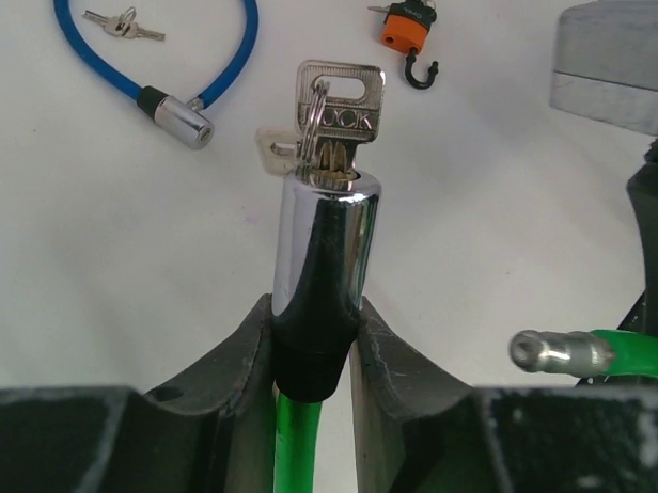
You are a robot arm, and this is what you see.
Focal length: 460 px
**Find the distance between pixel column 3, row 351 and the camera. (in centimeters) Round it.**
27

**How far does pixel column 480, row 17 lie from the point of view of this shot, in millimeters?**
527

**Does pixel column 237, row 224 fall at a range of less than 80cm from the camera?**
Yes

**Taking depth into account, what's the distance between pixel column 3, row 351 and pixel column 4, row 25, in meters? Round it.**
0.27

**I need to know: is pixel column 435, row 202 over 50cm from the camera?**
No

